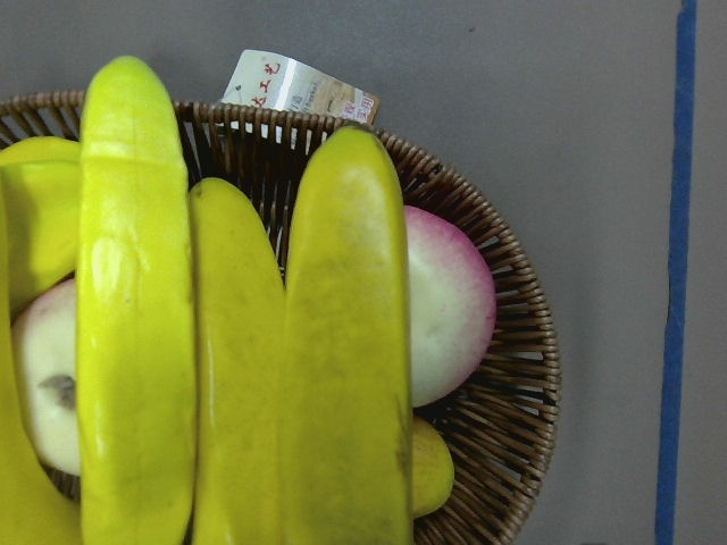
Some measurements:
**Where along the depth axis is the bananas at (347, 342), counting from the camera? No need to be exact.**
145 mm

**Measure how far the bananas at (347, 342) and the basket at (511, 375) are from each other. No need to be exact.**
118 mm

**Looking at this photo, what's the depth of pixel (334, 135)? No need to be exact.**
168 mm

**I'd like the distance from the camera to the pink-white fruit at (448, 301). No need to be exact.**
179 mm

